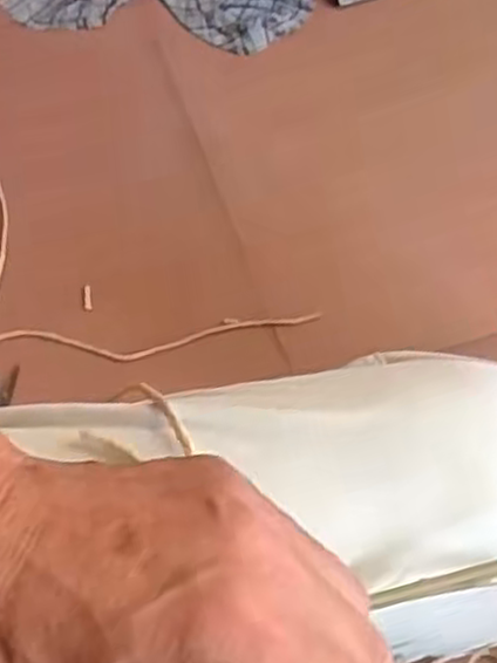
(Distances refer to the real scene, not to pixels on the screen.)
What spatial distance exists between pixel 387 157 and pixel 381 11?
234 mm

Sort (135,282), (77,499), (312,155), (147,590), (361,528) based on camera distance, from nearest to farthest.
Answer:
(147,590) → (77,499) → (361,528) → (135,282) → (312,155)

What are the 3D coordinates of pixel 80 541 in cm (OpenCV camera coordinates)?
(-4.5, 5.6, 23.1)

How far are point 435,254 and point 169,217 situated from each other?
299mm

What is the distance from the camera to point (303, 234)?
0.94 meters

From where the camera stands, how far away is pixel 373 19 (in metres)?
1.07

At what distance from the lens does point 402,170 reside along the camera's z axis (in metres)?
0.98

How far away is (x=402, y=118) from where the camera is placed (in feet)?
3.34

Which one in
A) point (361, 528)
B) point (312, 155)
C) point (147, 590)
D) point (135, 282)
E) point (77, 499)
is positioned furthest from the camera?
point (312, 155)

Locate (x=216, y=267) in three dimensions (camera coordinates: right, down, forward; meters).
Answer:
(-0.036, -0.071, 0.906)

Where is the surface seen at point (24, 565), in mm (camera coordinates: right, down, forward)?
(-60, 61, 228)

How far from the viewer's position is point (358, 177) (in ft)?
3.19

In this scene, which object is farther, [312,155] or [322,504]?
[312,155]

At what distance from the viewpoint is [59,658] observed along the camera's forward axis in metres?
0.22

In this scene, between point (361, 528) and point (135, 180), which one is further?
point (135, 180)

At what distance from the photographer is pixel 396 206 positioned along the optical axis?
962 mm

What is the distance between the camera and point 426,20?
108.6 centimetres

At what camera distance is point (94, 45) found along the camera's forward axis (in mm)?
1039

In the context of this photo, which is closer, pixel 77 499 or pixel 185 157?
pixel 77 499

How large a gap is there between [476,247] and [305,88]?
0.28 metres

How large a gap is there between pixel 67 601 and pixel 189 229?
0.71 m

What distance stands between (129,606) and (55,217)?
0.75m

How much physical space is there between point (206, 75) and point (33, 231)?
0.965 feet
